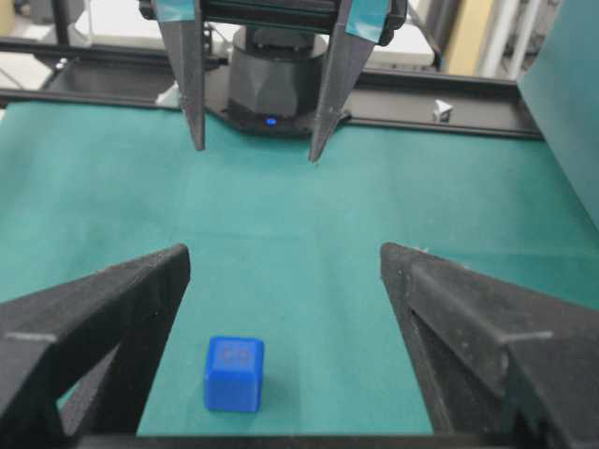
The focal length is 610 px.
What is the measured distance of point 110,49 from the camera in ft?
2.84

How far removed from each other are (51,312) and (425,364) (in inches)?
2.92

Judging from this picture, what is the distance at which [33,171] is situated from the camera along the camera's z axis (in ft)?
2.06

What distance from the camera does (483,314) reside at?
0.322 feet

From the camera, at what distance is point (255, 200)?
635 mm

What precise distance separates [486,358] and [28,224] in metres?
0.54

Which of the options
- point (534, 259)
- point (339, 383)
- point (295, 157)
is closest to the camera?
point (339, 383)

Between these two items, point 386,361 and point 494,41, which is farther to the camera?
point 494,41

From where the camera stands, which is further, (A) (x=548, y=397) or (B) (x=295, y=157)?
(B) (x=295, y=157)

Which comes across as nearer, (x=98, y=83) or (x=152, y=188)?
(x=152, y=188)

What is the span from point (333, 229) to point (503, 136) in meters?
0.32

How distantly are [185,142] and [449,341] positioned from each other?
631 millimetres

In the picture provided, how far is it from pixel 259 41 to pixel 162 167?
199 millimetres

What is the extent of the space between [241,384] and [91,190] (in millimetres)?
307

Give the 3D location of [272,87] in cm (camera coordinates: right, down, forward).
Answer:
(-2.6, -17.5, 72.7)

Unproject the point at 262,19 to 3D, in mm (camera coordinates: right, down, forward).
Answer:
(-15, -98, 277)

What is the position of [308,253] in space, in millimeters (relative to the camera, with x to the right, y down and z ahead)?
(13, 19, 578)

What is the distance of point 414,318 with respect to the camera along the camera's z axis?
134 millimetres

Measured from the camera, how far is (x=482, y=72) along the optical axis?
211.1cm

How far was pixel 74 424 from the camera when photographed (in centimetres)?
11.5

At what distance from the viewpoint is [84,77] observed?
32.03 inches

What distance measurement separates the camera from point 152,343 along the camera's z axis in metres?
0.13

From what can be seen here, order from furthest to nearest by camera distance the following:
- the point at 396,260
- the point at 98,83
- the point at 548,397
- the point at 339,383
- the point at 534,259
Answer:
the point at 98,83, the point at 534,259, the point at 339,383, the point at 396,260, the point at 548,397
